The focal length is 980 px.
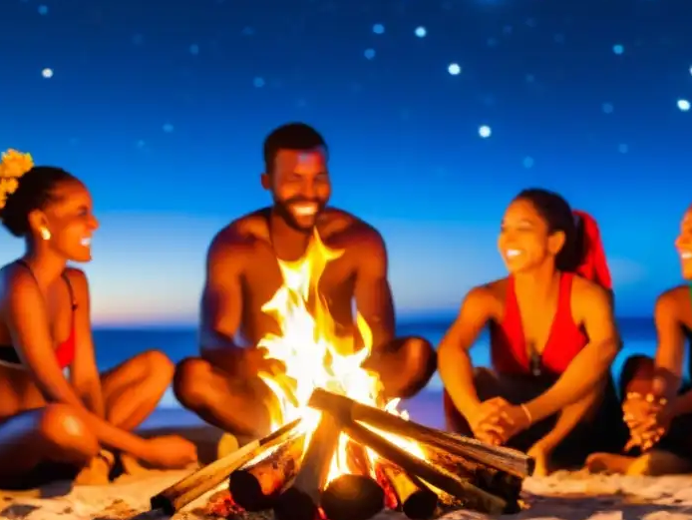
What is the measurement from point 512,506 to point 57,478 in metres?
2.56

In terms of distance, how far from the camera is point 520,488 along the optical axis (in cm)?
438

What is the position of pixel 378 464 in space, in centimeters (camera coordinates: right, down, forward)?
(15, 94, 451)

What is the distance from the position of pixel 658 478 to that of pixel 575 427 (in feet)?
1.90

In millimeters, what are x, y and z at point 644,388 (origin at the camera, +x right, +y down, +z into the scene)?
(1649, 711, 5338)

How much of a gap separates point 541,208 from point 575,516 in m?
2.03

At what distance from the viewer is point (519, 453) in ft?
15.3

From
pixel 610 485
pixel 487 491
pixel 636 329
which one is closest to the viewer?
pixel 487 491

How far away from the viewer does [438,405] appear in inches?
431

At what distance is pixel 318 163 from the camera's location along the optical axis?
5729mm

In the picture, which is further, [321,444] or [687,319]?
[687,319]

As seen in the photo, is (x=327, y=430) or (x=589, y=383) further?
(x=589, y=383)

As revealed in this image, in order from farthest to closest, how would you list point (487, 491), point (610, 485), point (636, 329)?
point (636, 329) > point (610, 485) > point (487, 491)

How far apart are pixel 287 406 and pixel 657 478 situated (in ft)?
6.61

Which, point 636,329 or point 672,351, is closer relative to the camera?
point 672,351

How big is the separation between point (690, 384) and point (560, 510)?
1.83m

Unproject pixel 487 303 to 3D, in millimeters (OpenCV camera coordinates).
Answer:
(825, 257, 5677)

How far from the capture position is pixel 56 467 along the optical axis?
524 centimetres

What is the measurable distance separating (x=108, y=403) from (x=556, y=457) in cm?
264

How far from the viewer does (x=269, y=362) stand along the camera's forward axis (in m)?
5.12

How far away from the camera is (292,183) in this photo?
571cm

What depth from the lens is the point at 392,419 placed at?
4317mm

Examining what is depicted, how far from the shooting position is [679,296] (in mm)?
5636
